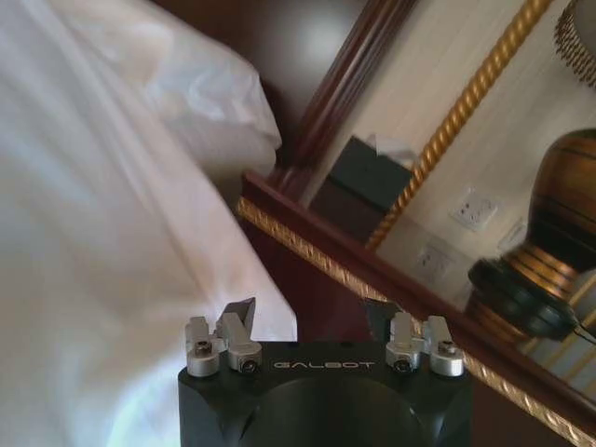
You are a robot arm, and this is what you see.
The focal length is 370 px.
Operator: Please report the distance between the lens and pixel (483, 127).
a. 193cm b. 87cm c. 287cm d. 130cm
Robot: b.
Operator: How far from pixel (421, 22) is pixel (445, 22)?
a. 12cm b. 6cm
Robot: b.
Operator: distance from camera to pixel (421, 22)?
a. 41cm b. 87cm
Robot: b.
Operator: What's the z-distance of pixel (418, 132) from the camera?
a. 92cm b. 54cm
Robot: a.
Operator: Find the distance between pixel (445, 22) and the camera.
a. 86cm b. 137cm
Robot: a.
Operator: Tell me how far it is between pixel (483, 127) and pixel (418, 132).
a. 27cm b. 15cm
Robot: b.
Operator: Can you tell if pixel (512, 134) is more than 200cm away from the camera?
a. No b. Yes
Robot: a.
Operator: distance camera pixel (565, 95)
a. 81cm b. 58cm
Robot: a.
